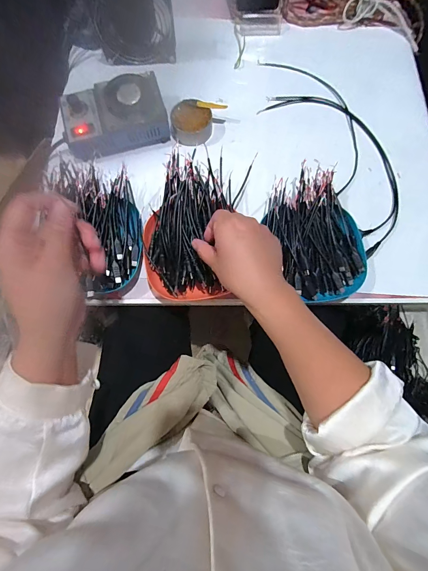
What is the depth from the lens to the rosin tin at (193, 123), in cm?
47.8
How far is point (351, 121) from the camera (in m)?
0.474
